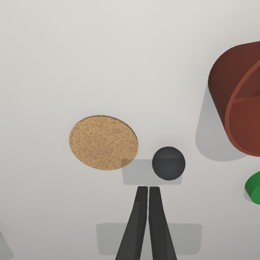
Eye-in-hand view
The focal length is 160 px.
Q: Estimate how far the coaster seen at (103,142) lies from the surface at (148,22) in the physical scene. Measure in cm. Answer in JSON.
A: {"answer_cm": 14.3}
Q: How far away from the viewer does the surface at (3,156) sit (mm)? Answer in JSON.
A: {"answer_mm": 247}
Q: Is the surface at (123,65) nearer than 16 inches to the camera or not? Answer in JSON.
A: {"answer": true}
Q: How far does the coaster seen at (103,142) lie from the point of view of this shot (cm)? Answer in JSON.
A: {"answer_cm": 21.8}
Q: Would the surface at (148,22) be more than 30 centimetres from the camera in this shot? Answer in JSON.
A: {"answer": false}
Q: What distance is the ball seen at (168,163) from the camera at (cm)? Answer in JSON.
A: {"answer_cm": 18.6}
